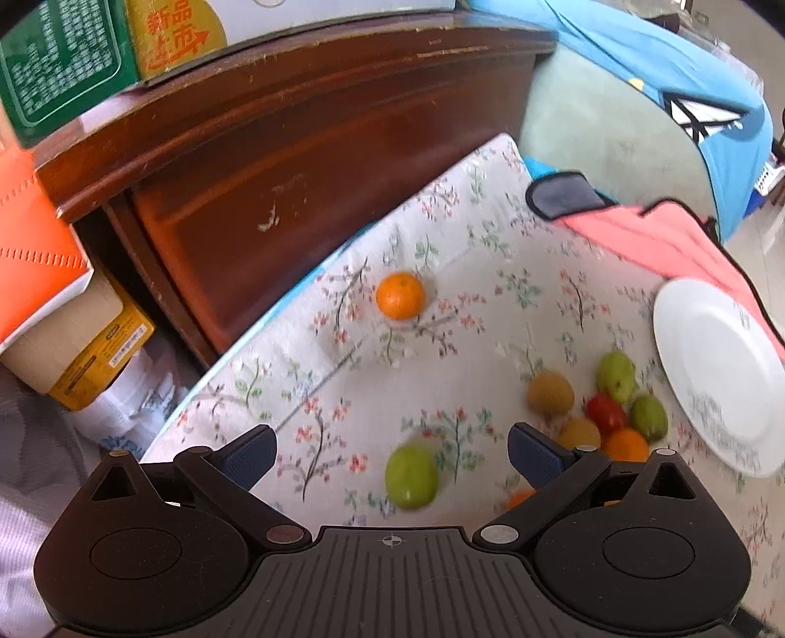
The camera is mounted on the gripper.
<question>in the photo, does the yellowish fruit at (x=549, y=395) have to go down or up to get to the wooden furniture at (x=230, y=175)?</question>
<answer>up</answer>
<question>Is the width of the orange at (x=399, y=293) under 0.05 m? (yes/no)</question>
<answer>Yes.</answer>
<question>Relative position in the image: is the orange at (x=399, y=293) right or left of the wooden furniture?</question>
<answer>right</answer>
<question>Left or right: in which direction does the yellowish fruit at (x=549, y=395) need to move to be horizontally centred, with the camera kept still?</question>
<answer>left</answer>
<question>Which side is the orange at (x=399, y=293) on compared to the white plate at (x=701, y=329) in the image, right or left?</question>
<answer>left</answer>
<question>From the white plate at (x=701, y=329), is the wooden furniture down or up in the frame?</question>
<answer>up</answer>
